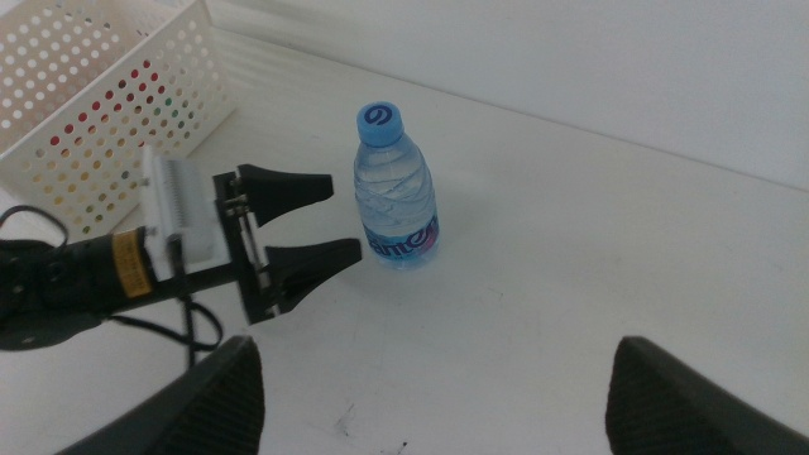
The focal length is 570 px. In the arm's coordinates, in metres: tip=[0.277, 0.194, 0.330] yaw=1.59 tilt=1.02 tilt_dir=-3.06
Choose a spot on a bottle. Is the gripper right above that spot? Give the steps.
Bottle: at (395, 190)
Where the gripper would land: below the picture
Offset right in the picture ≈ -0.037 m
Offset up in the picture ≈ 0.241 m
Picture right, in the arm's axes = (cos(yaw), sin(yaw)) = (cos(1.59), sin(1.59)) = (-0.019, 1.000)
Picture up, in the arm's axes = (-sin(yaw), cos(yaw)) = (-1.000, -0.019)
Move = offset right × picture right + offset up × picture up = -0.037 × (-0.019, 1.000) + 0.241 × (-1.000, -0.019) = (-0.240, -0.042) m
Target = tip + move = (0.277, 0.194) + (-0.240, -0.042) = (0.037, 0.152) m
Distance to move = √((-0.240)² + (-0.042)²) = 0.244 m
Lined up (within 0.02 m)? 0.244 ≥ 0.02, so no
